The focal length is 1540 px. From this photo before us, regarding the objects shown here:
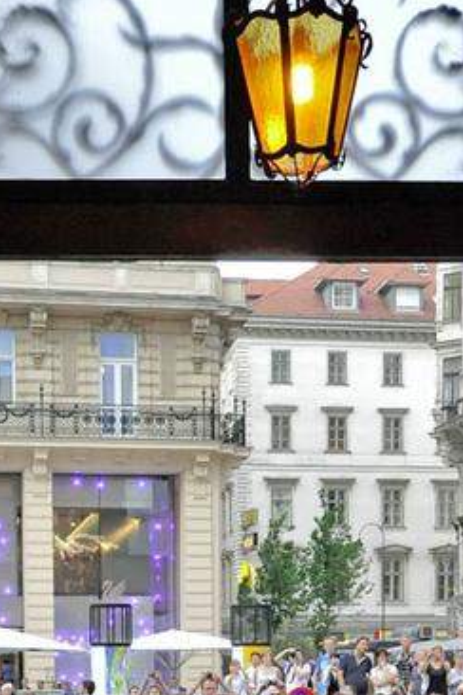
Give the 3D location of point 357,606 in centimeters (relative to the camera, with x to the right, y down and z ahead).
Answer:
(592, 1210, 7132)

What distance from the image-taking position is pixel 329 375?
71211mm

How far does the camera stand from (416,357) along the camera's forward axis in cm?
7215

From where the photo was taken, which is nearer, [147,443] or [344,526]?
[147,443]

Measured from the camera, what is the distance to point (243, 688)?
24.2 m

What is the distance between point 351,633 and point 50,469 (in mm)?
40030

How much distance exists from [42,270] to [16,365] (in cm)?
613

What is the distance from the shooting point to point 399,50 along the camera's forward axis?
5.49m

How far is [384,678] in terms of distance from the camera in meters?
26.9

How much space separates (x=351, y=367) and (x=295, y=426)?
3.83 metres

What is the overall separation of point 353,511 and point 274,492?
407cm

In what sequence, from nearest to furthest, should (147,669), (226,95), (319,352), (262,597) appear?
1. (226,95)
2. (147,669)
3. (262,597)
4. (319,352)

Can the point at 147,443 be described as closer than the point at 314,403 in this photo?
Yes

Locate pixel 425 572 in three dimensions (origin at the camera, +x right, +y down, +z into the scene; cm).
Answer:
(927, 1067, 7260)

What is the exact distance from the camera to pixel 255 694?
860 inches

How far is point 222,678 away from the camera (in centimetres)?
2733

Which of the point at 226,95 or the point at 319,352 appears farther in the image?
the point at 319,352

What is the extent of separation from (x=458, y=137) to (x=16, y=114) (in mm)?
1512

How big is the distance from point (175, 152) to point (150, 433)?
90.6 ft

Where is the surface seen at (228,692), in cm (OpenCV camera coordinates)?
(-4, 496, 2184)

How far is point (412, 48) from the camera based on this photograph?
5496 mm

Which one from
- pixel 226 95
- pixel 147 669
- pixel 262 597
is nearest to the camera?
pixel 226 95

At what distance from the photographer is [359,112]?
5.42 metres
